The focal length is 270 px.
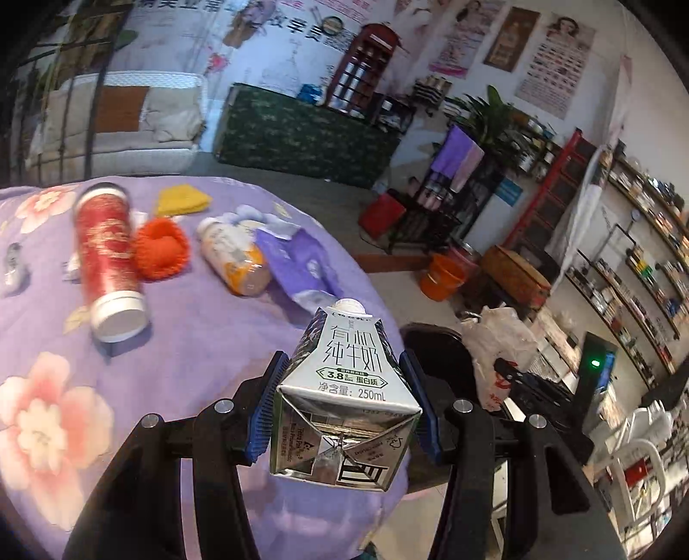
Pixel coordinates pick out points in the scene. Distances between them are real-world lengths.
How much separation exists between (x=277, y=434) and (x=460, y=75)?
3.369 metres

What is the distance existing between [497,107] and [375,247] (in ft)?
5.219

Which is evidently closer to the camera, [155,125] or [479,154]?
[155,125]

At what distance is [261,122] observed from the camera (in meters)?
1.864

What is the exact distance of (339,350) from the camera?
0.110 m

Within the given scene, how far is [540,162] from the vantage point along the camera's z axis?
1.604 m

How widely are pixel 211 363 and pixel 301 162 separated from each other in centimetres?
250.6

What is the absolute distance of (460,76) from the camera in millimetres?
2014

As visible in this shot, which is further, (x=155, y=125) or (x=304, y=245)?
(x=155, y=125)

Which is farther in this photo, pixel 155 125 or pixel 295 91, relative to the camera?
pixel 295 91

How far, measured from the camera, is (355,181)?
9.262 ft

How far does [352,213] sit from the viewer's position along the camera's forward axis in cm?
214.2

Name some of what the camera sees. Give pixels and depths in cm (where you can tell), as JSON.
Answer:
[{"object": "red can", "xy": [107, 258]}, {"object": "yellow cloth", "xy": [181, 200], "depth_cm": 36.3}, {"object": "plastic bottle", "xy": [234, 258], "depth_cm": 30.5}, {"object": "purple wrapper", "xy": [297, 262]}, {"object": "purple flowered table", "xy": [181, 370], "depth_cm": 19.7}, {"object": "orange knitted heart", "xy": [161, 250], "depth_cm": 25.9}]

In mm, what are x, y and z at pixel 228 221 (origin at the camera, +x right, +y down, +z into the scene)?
(-201, -118, 412)

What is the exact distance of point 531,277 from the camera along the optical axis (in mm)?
1355

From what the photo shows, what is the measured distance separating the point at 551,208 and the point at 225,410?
232.7 centimetres

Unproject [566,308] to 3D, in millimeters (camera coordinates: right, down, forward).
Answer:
(1805, 152, 1609)

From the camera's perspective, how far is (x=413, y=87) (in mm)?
2347
